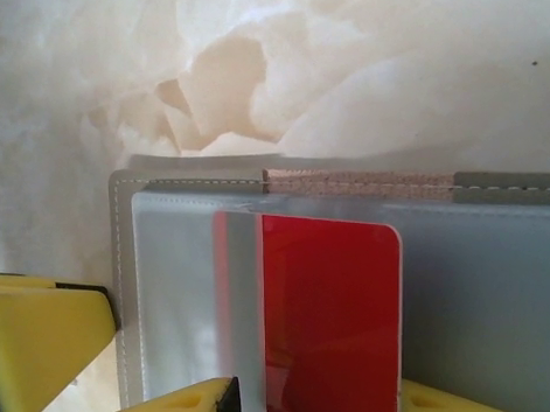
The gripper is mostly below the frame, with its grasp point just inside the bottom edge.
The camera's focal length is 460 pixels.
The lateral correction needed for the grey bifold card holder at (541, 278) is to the right.
